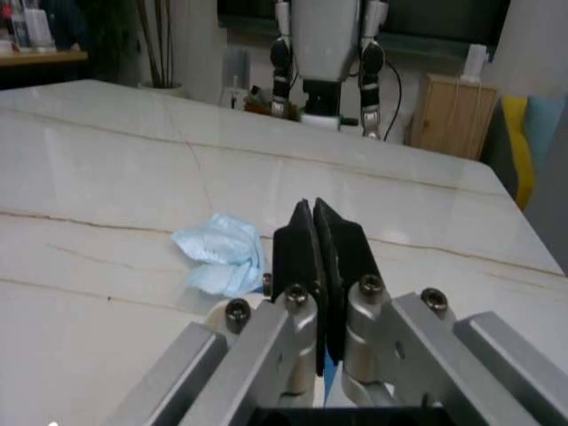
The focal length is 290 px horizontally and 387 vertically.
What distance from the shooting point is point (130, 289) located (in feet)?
0.939

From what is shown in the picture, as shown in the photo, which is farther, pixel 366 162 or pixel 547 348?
pixel 366 162

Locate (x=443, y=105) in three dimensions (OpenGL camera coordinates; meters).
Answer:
(1.036, 0.516, -1.812)

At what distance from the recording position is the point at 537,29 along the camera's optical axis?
1.752 meters

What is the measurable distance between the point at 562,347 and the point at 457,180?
1.147 feet

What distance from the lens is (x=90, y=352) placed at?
231mm

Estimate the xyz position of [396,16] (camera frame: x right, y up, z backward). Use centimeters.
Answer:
(76.2, 97.5, -187.7)

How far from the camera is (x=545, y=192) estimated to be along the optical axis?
1233 millimetres

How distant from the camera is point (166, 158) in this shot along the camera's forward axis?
54.4 cm

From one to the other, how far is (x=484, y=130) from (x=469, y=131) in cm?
8.1

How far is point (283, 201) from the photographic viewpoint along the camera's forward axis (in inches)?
17.81

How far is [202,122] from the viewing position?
0.740 m

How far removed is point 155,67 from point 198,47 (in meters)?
0.401

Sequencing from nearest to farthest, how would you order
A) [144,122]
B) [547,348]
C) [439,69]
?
[547,348], [144,122], [439,69]

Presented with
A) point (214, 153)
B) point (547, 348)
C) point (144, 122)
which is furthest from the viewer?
point (144, 122)

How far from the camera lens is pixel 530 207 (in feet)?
4.326

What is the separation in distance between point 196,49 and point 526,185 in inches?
100.54

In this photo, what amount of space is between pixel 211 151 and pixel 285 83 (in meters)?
0.465

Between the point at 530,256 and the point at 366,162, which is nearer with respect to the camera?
the point at 530,256

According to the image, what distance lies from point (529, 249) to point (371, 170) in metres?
0.268

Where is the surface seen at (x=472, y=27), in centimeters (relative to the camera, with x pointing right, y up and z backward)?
(120.4, 87.2, -177.8)

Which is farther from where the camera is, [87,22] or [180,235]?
[87,22]

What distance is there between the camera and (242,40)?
2.420 metres
